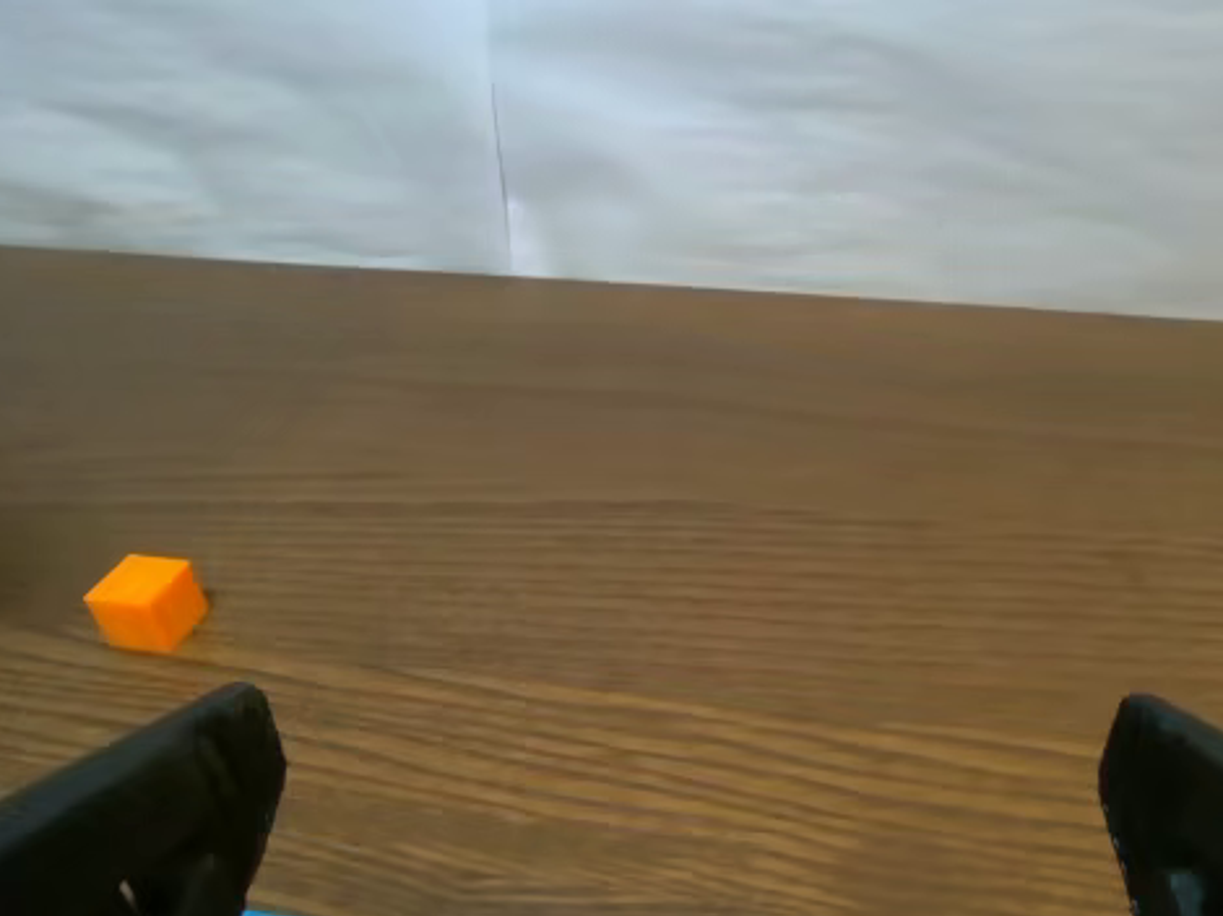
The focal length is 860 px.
Prompt: Distance of the small orange cube from the lens?
Response: around 31.8cm

Prompt: narrower than 2cm, the small orange cube? Reply YES or NO.
Response: NO

